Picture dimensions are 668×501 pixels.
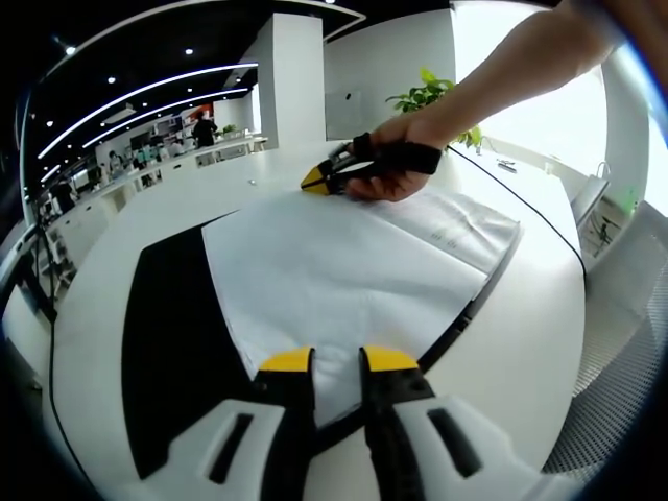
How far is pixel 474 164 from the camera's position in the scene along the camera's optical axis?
0.680 m

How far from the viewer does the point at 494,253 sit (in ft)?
0.598

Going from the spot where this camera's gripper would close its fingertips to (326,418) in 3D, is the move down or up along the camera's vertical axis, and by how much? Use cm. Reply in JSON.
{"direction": "down", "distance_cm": 2.6}

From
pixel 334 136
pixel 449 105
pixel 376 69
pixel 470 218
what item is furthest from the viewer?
pixel 334 136

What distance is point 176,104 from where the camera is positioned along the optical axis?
385.6cm

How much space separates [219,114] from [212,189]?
248.87 inches

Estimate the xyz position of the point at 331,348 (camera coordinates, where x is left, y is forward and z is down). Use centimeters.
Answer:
(0.3, 12.3, 5.9)

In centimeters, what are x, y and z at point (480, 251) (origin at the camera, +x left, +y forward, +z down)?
(-14.4, 18.6, 0.1)

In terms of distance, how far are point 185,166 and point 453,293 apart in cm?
239.7

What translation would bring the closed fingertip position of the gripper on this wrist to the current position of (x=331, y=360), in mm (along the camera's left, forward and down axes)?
(7, 0, 5)

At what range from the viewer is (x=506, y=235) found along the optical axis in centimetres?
21.0

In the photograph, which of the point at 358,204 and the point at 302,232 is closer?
the point at 302,232

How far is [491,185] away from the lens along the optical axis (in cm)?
43.5

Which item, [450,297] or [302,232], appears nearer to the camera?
[450,297]

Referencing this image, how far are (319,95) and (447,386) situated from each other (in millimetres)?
3248

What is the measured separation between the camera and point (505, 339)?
0.114 metres

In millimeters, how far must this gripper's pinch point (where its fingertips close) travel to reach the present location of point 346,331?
18

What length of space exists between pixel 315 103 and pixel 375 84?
2.998ft

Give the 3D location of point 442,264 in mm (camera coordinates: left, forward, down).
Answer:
(-91, 175, 13)

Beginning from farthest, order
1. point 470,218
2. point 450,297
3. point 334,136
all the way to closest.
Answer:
point 334,136
point 470,218
point 450,297

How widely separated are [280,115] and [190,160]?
4.095 feet

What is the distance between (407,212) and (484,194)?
24.8 cm

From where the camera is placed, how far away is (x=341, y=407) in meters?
0.091

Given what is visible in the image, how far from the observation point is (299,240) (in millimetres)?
224

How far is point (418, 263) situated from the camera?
178 mm

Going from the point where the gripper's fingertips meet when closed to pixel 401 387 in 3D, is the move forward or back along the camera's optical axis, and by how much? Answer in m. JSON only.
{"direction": "back", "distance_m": 0.044}

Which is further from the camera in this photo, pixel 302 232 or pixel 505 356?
pixel 302 232
